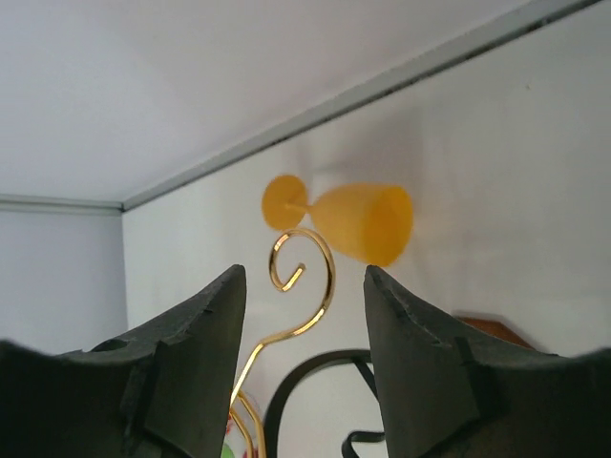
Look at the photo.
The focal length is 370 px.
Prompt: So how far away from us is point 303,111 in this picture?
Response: 53.9 centimetres

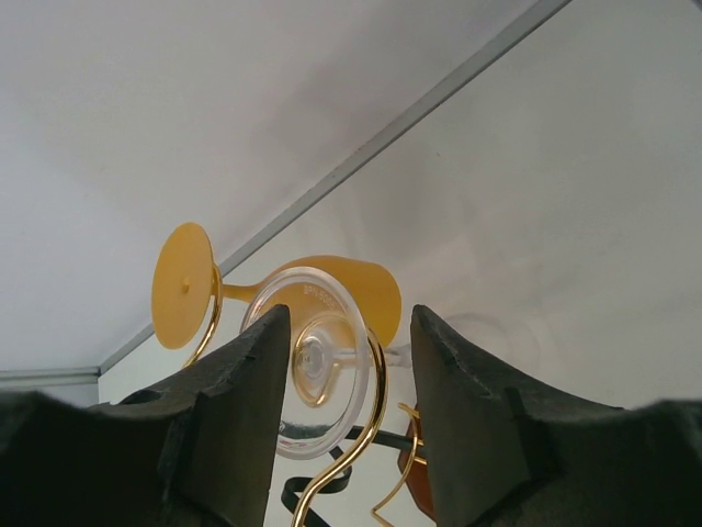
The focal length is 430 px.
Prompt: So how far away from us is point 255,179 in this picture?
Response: 54.4 centimetres

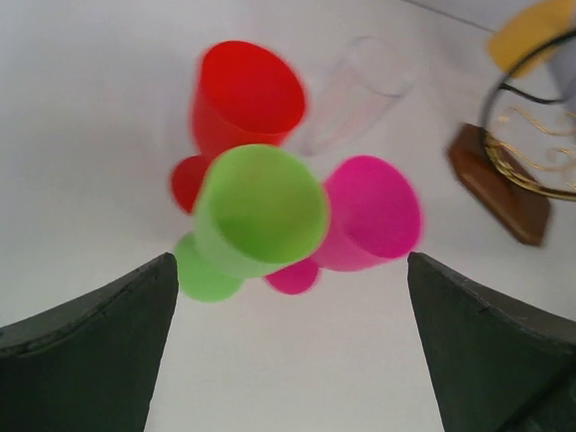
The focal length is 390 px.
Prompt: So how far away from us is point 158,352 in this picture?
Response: 12.8 centimetres

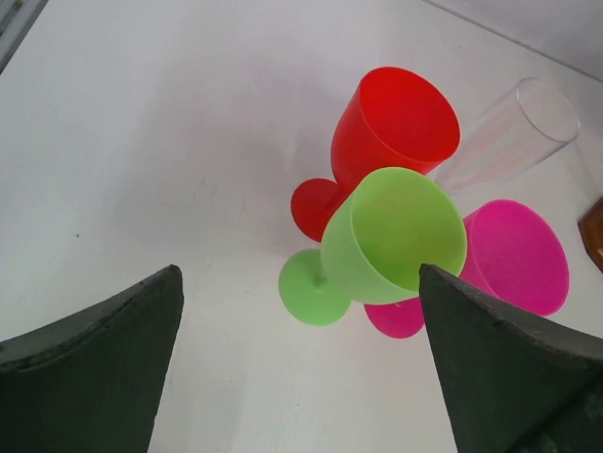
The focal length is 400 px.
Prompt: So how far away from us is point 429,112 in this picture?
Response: 30.7 centimetres

